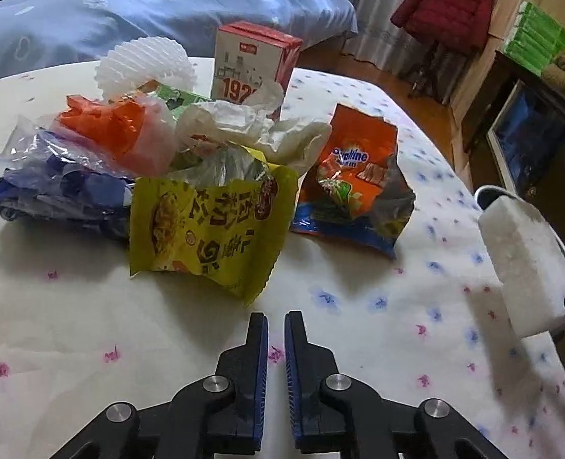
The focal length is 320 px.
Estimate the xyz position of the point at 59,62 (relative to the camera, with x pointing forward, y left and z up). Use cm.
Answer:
(30.8, 30.2, 23.3)

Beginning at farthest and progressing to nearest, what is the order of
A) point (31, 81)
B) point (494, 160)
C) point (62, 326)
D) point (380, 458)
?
point (494, 160), point (31, 81), point (62, 326), point (380, 458)

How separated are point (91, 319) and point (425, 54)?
8.722ft

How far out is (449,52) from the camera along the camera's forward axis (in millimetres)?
1879

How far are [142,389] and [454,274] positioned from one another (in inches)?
8.28

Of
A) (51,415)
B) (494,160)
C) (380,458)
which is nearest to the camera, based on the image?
(380,458)

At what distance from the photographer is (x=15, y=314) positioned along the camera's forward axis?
0.115 m

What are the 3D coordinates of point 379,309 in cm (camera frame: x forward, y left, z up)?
(17.2, -5.6, -4.5)

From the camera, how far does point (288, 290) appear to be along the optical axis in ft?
0.550

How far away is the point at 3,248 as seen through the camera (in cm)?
13.4

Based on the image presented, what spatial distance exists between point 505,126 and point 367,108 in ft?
3.295

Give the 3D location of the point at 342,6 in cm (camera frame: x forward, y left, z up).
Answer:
(132.1, -31.7, 115.3)

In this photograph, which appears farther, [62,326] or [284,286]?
[284,286]

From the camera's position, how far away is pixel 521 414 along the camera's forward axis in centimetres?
13.8

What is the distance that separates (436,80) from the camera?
2.060 m

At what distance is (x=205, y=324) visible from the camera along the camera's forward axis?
14.4 centimetres

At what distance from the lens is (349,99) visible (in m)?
0.357

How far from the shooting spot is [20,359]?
0.102m

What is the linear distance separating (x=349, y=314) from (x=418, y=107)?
2.092 m

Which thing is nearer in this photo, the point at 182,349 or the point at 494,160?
the point at 182,349

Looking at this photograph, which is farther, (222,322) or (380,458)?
(222,322)

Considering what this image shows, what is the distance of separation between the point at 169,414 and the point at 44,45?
0.493 meters

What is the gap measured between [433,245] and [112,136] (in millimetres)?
224
